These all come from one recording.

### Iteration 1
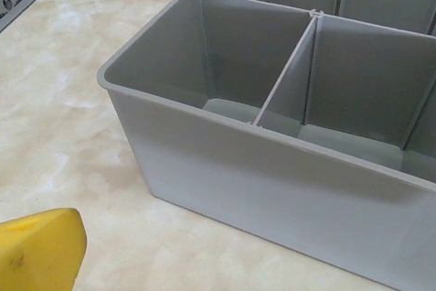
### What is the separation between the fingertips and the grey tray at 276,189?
1.7in.


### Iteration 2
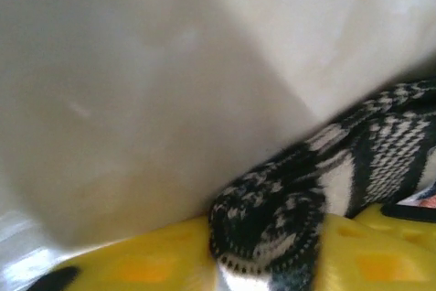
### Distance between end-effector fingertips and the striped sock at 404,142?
1.9in.

